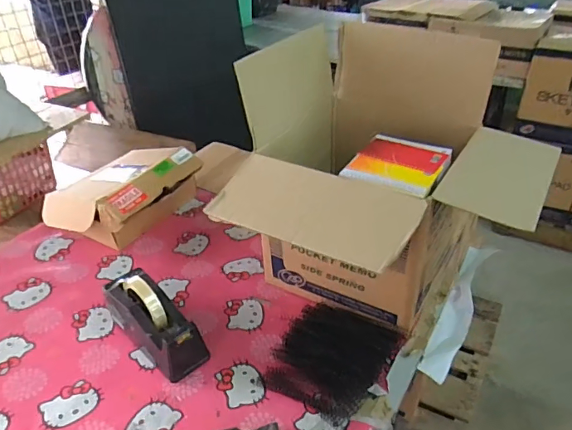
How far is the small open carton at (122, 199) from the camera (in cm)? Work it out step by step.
Edge pixels: (52, 227), (195, 154)
Actual span ≈ 37.8 cm
Apparent span = sqrt((195 - 52)^2 + (227 - 154)^2) = 161 px
Focal length ≈ 460 px
Depth = focal length * actual span / apparent span = 460 * 37.8 / 161 = 108.0 cm
